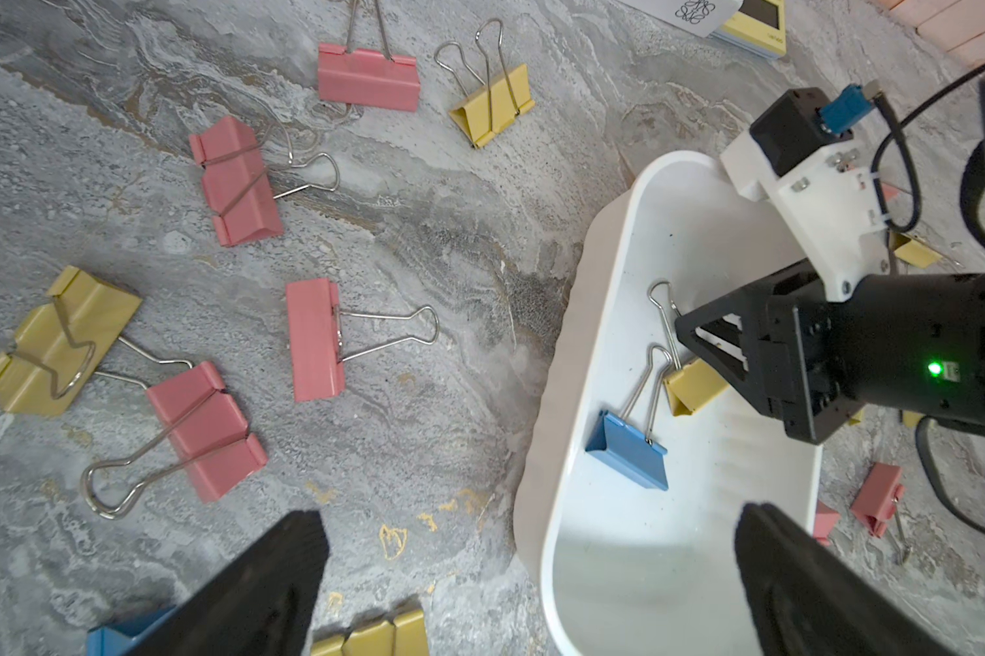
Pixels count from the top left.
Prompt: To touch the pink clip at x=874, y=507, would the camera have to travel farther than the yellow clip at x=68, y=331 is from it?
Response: yes

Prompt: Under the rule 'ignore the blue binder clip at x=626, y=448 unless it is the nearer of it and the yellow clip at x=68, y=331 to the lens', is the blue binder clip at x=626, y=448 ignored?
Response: yes

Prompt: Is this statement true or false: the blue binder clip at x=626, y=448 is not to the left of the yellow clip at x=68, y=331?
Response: true

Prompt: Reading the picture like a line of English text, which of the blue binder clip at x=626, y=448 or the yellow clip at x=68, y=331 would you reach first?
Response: the yellow clip

